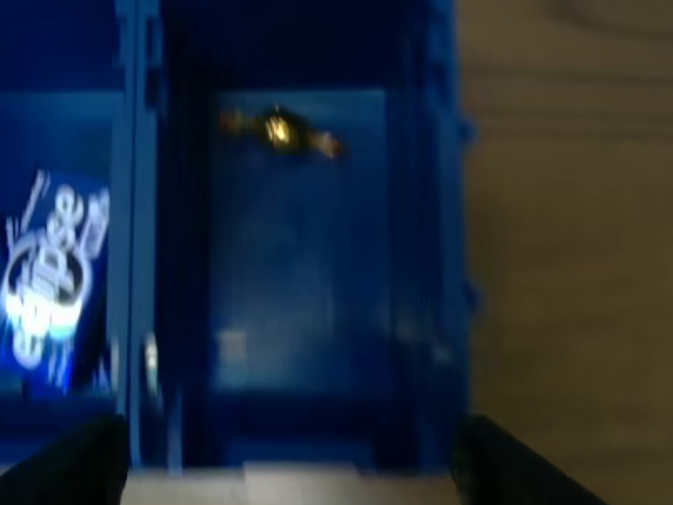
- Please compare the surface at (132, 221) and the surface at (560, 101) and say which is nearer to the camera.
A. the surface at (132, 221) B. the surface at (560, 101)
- A
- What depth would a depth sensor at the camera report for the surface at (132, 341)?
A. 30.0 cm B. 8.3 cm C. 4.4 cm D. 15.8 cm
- D
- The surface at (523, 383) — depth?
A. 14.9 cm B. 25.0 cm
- B
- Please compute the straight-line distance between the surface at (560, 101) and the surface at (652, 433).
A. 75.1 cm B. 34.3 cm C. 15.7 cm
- C
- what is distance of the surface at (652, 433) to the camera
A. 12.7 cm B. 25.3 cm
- B
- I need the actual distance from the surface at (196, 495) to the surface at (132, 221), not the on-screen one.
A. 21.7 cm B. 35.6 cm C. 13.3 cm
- C
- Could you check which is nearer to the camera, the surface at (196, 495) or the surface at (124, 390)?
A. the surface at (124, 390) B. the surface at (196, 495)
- A
